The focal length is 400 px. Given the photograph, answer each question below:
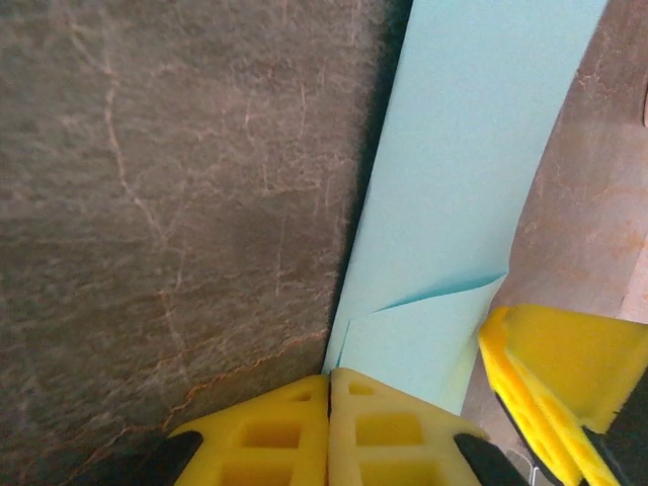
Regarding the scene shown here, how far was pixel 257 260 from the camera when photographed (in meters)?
0.070

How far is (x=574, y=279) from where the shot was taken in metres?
0.268

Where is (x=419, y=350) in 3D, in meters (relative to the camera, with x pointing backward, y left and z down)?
(-0.124, -0.031, 0.033)

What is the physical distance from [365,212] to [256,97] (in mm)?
35

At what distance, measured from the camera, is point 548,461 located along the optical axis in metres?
0.144

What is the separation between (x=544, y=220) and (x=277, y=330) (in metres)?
0.154

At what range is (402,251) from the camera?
0.329 feet

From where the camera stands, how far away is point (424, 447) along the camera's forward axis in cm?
6.0

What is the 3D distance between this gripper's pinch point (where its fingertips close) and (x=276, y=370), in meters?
0.018

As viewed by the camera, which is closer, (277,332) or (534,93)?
(277,332)

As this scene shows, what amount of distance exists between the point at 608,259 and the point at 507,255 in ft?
0.863

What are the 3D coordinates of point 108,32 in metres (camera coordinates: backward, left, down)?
(-0.045, 0.024, -0.024)

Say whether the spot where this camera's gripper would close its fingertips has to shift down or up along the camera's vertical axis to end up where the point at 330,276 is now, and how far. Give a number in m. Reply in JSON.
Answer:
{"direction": "up", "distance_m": 0.028}

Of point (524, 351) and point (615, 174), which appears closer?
point (524, 351)

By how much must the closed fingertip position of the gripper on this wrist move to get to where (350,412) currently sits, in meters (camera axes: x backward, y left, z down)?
(0.023, -0.004, -0.005)

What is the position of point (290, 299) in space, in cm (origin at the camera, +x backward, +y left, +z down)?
(-7.8, 0.6, 1.1)

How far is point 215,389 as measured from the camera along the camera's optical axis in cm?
7.1

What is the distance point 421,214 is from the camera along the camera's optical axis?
101mm

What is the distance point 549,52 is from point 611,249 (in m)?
0.284

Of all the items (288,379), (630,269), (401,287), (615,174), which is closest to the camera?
(288,379)

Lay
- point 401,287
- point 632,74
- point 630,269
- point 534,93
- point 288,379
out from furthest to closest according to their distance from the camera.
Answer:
point 630,269 > point 632,74 > point 534,93 > point 401,287 > point 288,379

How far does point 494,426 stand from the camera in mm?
225

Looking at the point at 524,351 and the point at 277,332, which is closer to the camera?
the point at 277,332

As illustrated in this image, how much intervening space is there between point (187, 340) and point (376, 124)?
0.055 m

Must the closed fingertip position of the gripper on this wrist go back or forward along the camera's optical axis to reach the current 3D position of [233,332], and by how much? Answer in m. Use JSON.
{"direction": "back", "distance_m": 0.023}

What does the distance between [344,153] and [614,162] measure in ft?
0.845

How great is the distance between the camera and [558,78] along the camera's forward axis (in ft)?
0.460
